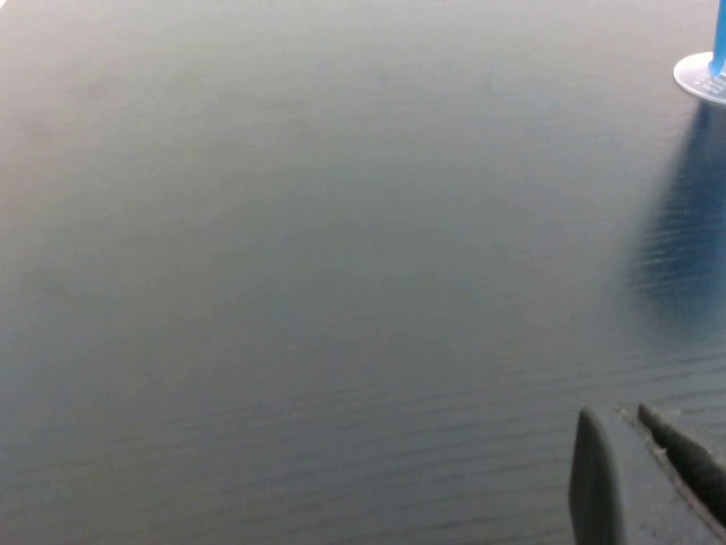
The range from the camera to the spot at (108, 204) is 23cm.
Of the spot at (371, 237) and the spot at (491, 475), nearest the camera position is the spot at (491, 475).
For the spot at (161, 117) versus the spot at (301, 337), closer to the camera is the spot at (301, 337).
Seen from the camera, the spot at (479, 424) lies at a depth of 15cm.
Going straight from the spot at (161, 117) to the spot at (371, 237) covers 12cm.
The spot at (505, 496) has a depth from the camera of 14cm.
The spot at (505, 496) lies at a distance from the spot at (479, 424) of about 2cm.
